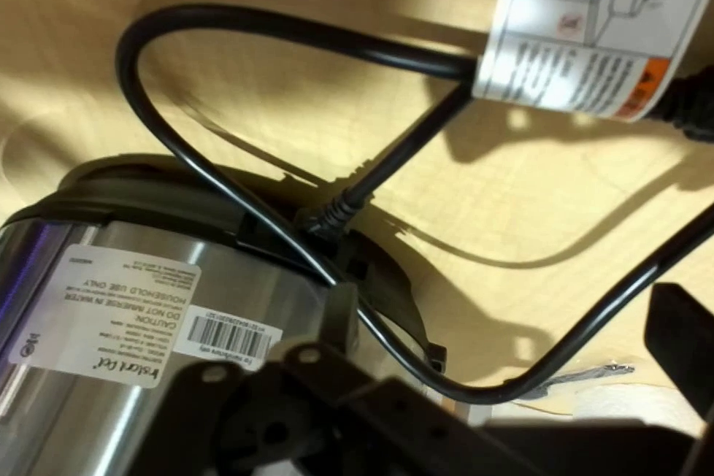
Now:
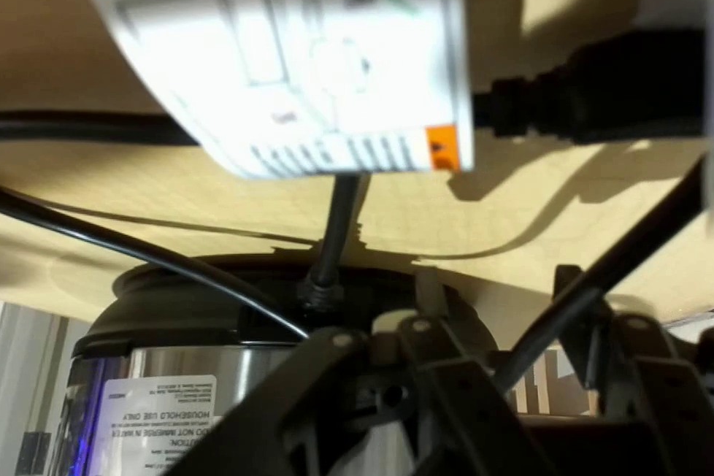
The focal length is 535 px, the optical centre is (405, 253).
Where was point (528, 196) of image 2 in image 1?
[544, 186]
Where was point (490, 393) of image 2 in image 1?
on the gripper
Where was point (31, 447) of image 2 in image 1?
out of view
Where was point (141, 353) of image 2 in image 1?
[121, 228]
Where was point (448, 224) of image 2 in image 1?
[461, 196]
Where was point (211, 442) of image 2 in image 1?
on the gripper
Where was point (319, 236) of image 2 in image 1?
[341, 174]
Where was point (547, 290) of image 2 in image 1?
[486, 306]
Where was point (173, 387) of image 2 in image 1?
[152, 266]
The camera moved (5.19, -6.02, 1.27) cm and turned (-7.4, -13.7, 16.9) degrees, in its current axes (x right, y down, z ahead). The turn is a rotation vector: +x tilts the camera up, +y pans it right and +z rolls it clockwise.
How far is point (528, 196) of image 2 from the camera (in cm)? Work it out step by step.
In image 1: (544, 186)
Lens distortion: small
With the camera's turn undone = (544, 186) rotated by (7.4, 13.7, -16.9) degrees = (657, 42)
Parallax in y = 42 - 196 = -154 px
Pixels from centre = 42 - 253 = -211 px
Depth = (focal length · move down - pixels from centre · move ahead) / parallax = (535 · (-6.02) - (-211) · 1.27) / (-154) = (-3220.7 - (-267.97)) / (-154) = -2952.73 / (-154) = 19.2 cm
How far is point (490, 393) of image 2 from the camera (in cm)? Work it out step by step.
In image 1: it moves with the camera, so can't triangulate
Depth ≈ 9.5 cm
